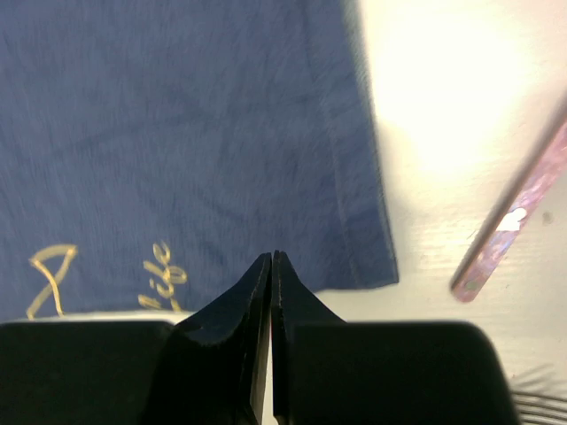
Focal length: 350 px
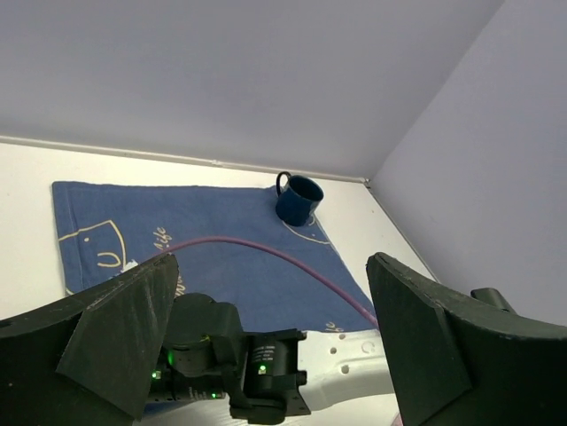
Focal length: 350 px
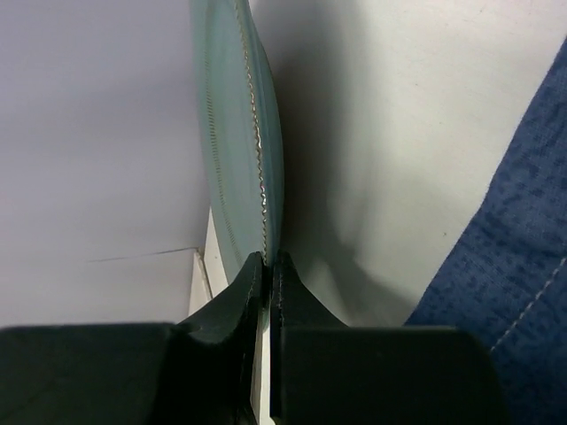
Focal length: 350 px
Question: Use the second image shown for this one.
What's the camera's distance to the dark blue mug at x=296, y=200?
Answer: 754 millimetres.

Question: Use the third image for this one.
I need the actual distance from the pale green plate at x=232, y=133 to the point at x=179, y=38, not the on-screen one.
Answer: 141 millimetres.

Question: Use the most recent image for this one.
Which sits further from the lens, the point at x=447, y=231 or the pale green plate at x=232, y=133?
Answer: The pale green plate at x=232, y=133.

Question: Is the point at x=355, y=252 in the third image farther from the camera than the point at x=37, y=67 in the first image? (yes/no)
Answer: No.

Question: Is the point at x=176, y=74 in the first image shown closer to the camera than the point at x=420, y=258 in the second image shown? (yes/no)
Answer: Yes.

